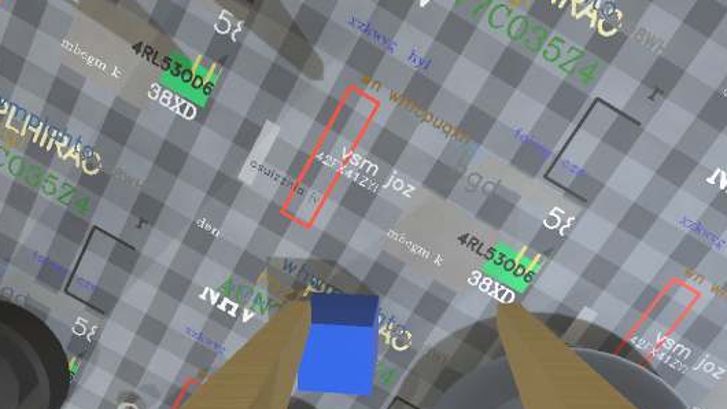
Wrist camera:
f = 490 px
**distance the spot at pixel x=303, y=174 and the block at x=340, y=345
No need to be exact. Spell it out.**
Nine centimetres

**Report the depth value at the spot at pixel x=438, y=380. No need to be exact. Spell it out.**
Twenty-nine centimetres

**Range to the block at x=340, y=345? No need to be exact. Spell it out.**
Twenty-five centimetres

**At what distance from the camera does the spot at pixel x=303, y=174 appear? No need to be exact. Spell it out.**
Twenty-seven centimetres

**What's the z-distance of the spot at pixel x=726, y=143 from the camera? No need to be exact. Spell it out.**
Twenty-four centimetres

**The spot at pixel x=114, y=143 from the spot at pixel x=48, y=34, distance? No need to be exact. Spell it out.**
Seven centimetres

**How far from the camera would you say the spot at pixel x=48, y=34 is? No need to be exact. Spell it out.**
Twenty-seven centimetres

